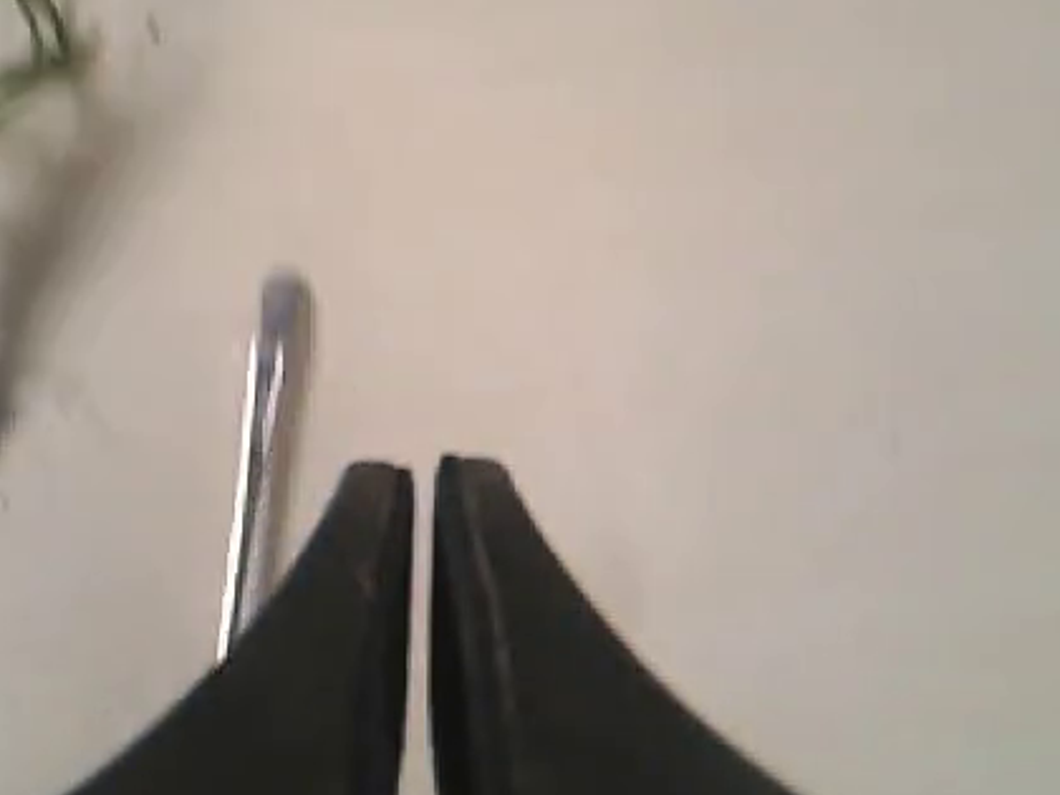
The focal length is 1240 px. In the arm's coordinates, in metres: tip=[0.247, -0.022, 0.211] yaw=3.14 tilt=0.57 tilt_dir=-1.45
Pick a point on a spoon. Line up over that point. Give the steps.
Spoon: at (258, 460)
Going straight down, the gripper lands at: (473, 508)
Error right in the image: about -0.060 m
Error up in the image: about 0.012 m
Image right, in the arm's axes = (cos(yaw), sin(yaw)) = (cos(3.14), sin(3.14)) = (-1.000, 0.002)
Image up, in the arm's axes = (-sin(yaw), cos(yaw)) = (-0.002, -1.000)
Move = error right * image right + error up * image up = -0.060 * (-1.000, 0.002) + 0.012 * (-0.002, -1.000) = (0.060, -0.012) m
New position = tip + move = (0.247, -0.022) + (0.060, -0.012) = (0.307, -0.034) m
Length of the move = sqrt(0.060^2 + (-0.012)^2) = 0.061 m
Lined up to begin with (within 0.02 m)? 0.061 >= 0.02, so no
